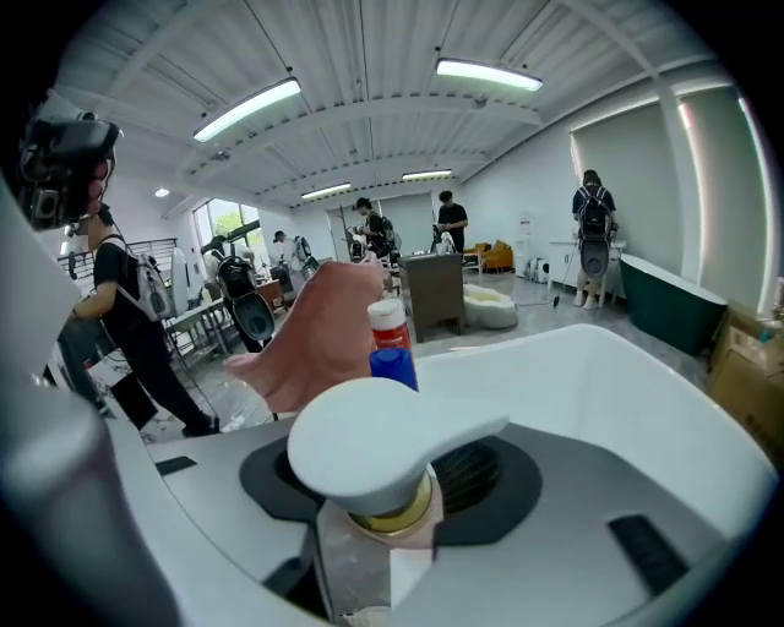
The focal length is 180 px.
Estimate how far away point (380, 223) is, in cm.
252.1
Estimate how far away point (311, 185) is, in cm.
348.3
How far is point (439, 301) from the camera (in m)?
1.491
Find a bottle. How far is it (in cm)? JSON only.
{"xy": [387, 314], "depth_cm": 27.4}
